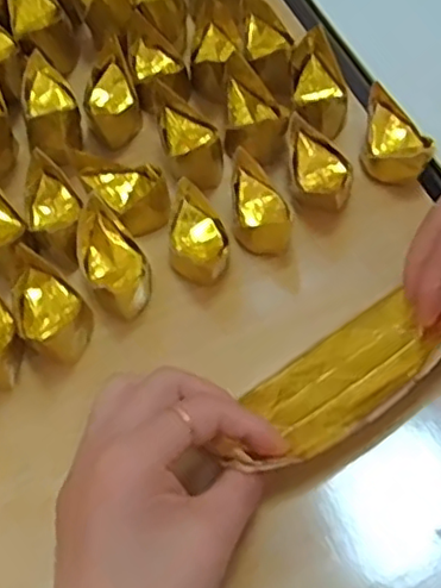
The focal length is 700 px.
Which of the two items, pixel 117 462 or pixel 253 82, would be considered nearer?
pixel 117 462

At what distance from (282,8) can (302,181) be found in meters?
0.160

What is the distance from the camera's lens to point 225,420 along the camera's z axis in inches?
11.10

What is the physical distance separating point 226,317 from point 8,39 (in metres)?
0.227

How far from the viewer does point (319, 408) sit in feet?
1.036

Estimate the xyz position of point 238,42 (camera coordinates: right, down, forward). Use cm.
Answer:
(1.1, -15.6, 42.0)

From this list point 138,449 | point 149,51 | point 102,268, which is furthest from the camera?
point 149,51

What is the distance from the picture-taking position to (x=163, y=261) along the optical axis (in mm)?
377

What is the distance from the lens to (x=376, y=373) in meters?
0.316

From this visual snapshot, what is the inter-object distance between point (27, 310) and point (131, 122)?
0.450ft

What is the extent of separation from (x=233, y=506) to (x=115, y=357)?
0.389 feet

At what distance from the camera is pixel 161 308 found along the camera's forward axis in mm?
375

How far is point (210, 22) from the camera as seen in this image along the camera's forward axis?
42.1cm

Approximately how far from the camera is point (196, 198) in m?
0.368

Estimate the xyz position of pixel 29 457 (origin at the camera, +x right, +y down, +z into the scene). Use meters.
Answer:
(-0.095, 0.080, 0.355)

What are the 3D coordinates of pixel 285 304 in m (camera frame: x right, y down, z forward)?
(0.035, 0.004, 0.379)

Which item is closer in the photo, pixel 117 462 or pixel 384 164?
pixel 117 462

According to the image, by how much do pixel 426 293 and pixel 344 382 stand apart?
0.174ft

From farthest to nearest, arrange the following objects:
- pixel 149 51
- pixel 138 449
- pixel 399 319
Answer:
pixel 149 51 → pixel 399 319 → pixel 138 449

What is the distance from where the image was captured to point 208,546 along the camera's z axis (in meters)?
0.263

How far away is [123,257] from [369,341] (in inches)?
5.10

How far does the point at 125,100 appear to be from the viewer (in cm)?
41.9
